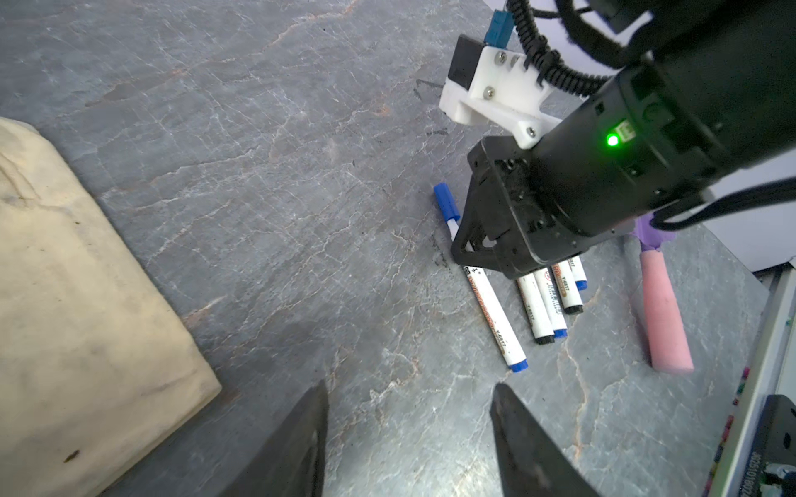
When passing the pink-handled purple trowel seen at <663, 310> over to the slim white marker pen seen at <496, 318>, does the object travel rightward in the photo?

no

Would pulling the slim white marker pen seen at <496, 318> toward the pink-handled purple trowel seen at <663, 310> mean dragging it to the right in the image?

yes

